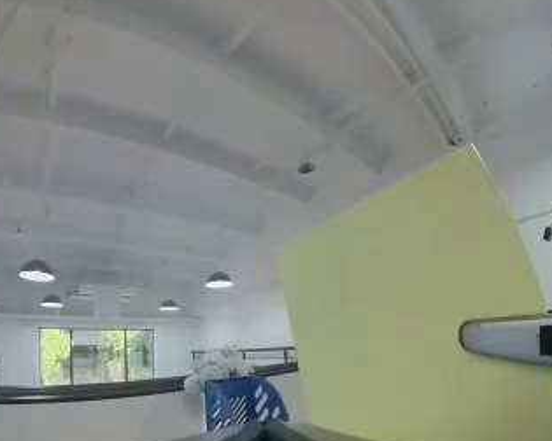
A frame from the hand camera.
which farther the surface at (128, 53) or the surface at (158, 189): the surface at (158, 189)
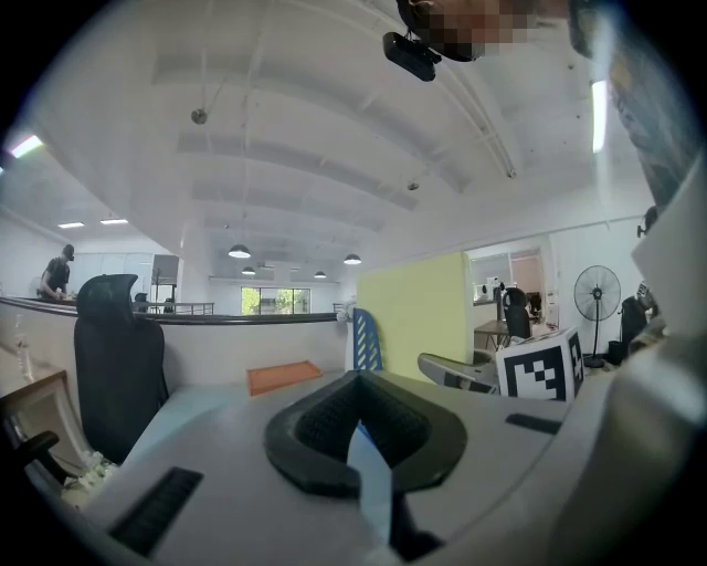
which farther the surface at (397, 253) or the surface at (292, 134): the surface at (397, 253)
